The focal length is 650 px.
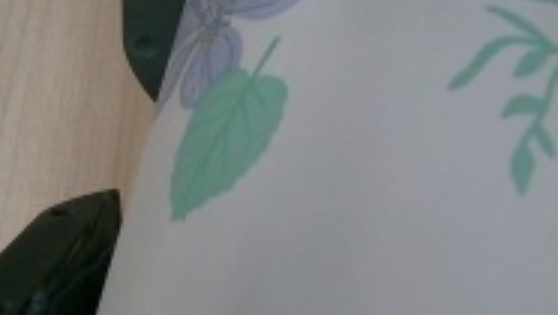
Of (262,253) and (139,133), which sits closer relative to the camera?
(262,253)

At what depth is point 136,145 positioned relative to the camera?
6.52 inches

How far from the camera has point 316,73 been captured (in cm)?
6.1

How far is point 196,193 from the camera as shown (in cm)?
6.2

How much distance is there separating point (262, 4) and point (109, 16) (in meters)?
0.116

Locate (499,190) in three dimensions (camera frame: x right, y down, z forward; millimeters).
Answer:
(18, 3, 54)

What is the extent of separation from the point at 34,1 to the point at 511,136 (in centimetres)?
14.7

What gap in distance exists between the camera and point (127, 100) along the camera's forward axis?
0.168 m

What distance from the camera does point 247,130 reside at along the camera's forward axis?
0.201 ft

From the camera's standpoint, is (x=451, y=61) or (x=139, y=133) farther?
(x=139, y=133)

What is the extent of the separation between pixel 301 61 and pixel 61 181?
4.50 inches

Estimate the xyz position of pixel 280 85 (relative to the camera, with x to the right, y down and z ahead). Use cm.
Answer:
(0.0, -0.7, 6.2)

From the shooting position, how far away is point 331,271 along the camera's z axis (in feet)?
0.174

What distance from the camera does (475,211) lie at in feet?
0.175

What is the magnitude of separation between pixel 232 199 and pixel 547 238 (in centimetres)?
2.7

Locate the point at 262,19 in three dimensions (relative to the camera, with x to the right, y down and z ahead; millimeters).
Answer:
(-2, -14, 67)

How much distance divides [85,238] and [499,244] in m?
0.049

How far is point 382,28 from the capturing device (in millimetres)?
62

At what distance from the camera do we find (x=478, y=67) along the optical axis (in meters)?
0.059
